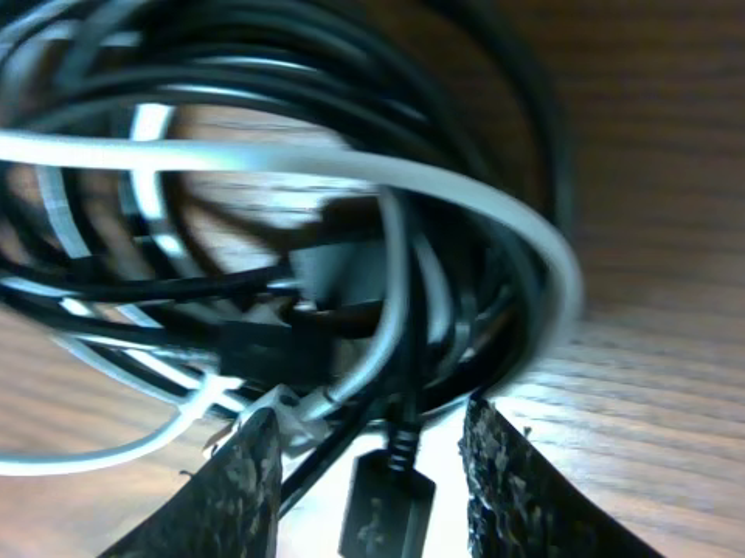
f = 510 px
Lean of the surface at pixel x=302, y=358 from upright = 50°
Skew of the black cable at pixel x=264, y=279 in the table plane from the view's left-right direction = 2°
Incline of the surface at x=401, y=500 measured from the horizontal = 42°
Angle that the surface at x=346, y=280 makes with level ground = 15°
